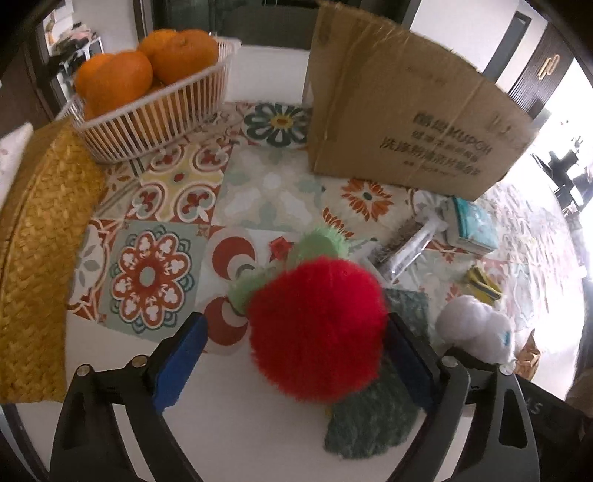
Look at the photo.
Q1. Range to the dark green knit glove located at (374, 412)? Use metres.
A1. 0.107 metres.

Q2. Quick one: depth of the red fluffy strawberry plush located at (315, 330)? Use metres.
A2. 0.087 metres.

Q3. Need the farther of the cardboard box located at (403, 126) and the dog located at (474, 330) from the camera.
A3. The cardboard box.

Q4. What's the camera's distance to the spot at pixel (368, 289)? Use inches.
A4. 3.9 inches.

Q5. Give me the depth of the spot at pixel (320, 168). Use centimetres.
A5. 19.5 centimetres.

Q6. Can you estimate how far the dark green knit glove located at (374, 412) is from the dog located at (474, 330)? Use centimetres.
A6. 8.8 centimetres.

